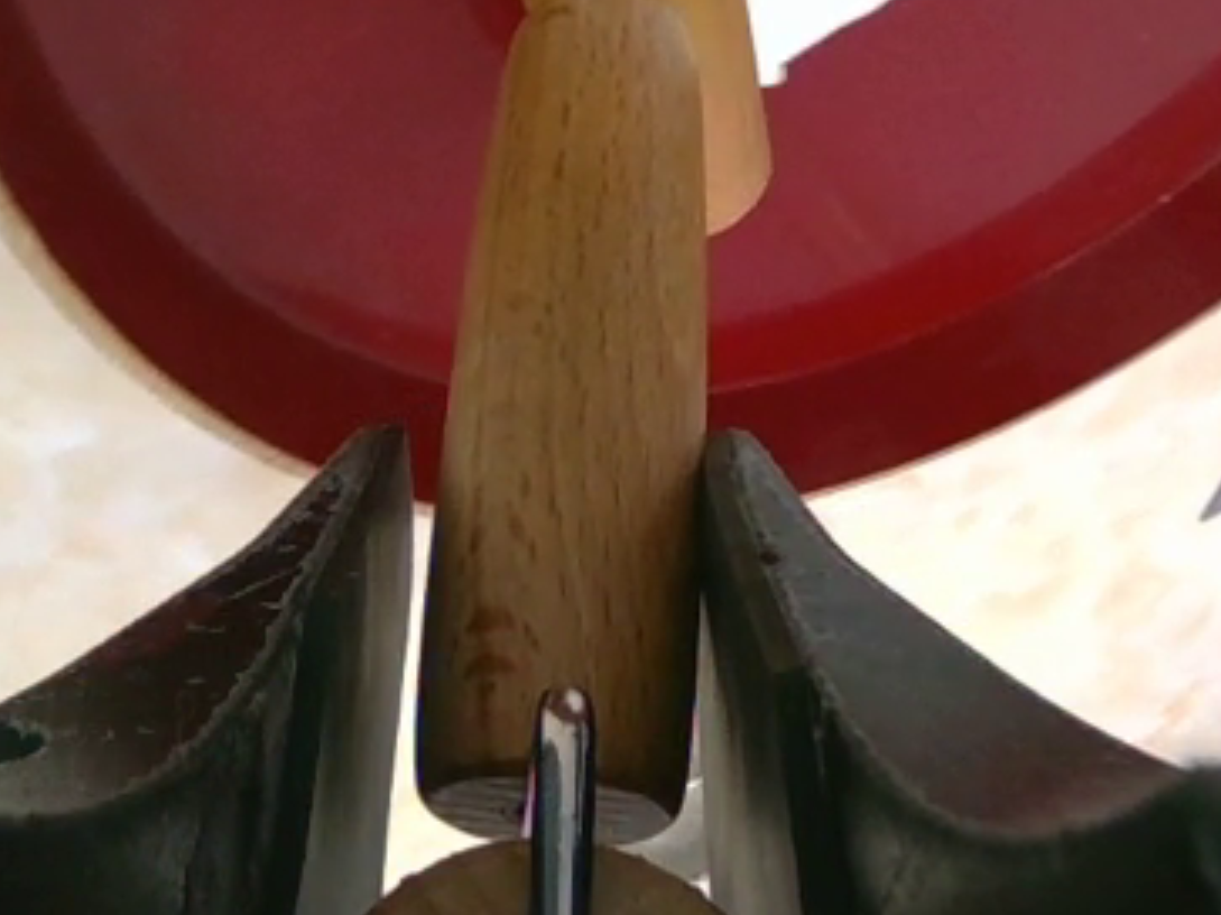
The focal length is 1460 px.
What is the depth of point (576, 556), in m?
0.124
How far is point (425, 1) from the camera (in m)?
0.211
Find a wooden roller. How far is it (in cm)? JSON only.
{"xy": [560, 543], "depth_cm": 12.5}
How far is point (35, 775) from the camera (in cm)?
6.6
